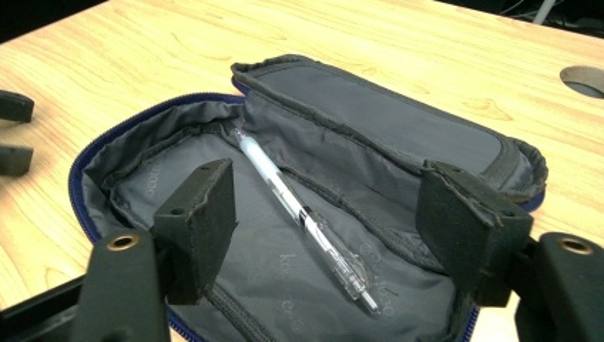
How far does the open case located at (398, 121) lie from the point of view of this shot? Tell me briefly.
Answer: In this image, the depth of the open case located at (398, 121) is roughly 205 mm.
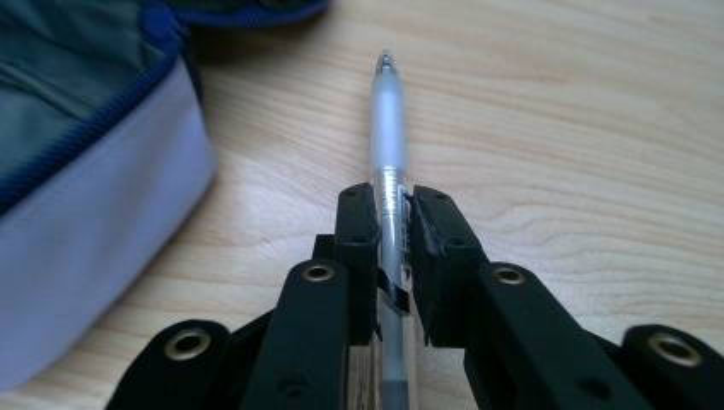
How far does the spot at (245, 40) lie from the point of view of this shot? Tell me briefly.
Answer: In this image, the depth of the spot at (245, 40) is roughly 165 mm.
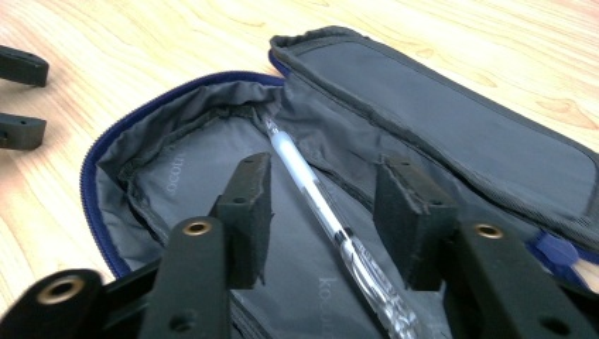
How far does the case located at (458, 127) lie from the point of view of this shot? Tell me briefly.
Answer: In this image, the depth of the case located at (458, 127) is roughly 166 mm.
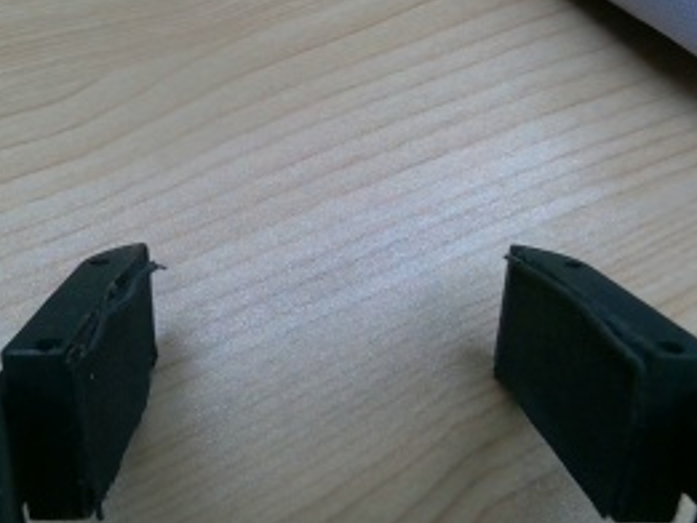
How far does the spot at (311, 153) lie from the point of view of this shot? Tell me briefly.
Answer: In this image, the depth of the spot at (311, 153) is roughly 131 mm.
